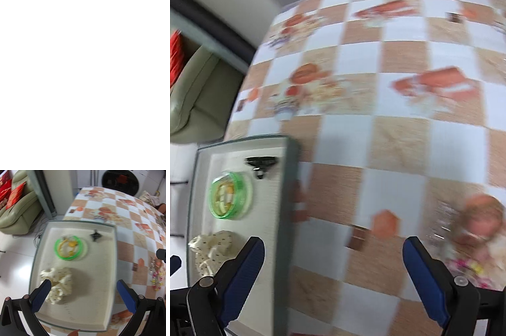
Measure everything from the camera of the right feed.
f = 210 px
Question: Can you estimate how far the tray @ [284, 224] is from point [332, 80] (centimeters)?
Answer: They're about 20.2 centimeters apart.

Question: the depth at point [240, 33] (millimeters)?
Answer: Point [240, 33] sits about 776 millimeters away.

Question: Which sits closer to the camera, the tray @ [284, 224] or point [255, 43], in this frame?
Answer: That's the tray @ [284, 224].

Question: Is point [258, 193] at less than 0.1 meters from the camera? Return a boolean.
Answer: false

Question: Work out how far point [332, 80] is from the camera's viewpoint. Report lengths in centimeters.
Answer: The depth is 27.2 centimeters.

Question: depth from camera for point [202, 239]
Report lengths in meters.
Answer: Maybe 0.243 meters.

